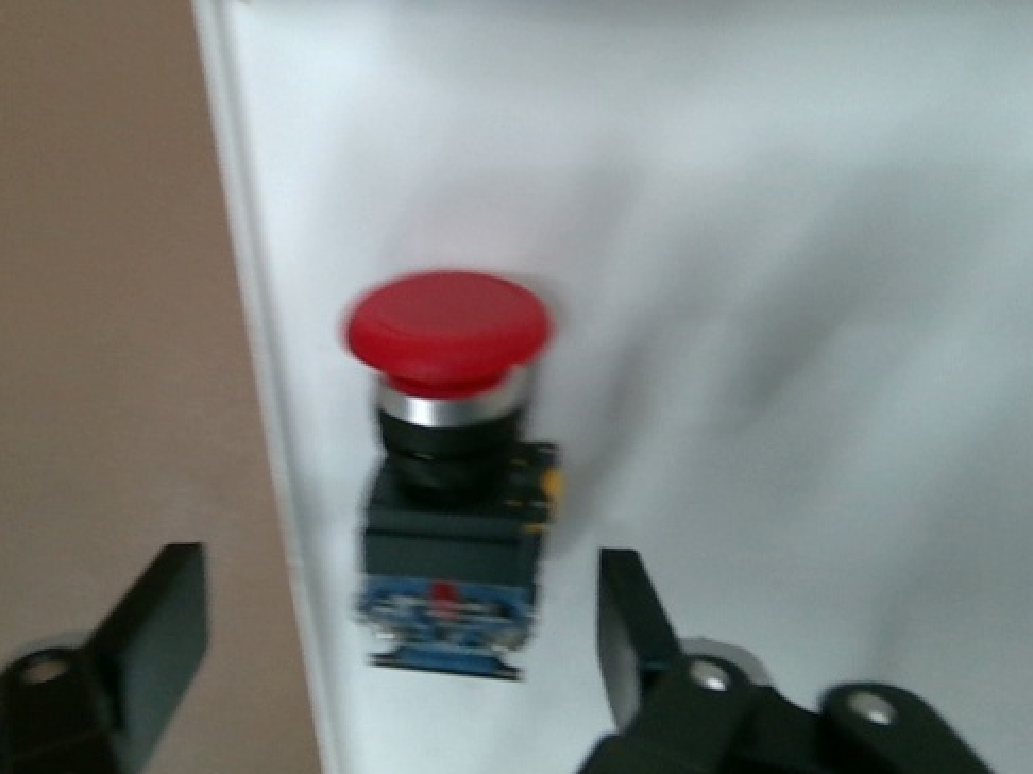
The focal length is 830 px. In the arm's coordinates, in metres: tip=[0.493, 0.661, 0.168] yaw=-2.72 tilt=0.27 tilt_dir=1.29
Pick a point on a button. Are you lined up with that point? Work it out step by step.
Button: pixel (449, 326)
Going straight down, the gripper lands at: (414, 564)
Offset right in the image: about 0.006 m
Offset up in the image: about 0.049 m
Image right, in the arm's axes = (cos(yaw), sin(yaw)) = (cos(-2.72), sin(-2.72)) = (-0.912, -0.409)
Image up, in the arm's axes = (-sin(yaw), cos(yaw)) = (0.409, -0.912)
Move = offset right * image right + offset up * image up = 0.006 * (-0.912, -0.409) + 0.049 * (0.409, -0.912) = (0.015, -0.047) m
New position = tip + move = (0.493, 0.661) + (0.015, -0.047) = (0.508, 0.614) m
Distance to move = sqrt(0.015^2 + (-0.047)^2) = 0.049 m
Lined up (within 0.02 m)? 0.049 >= 0.02, so no
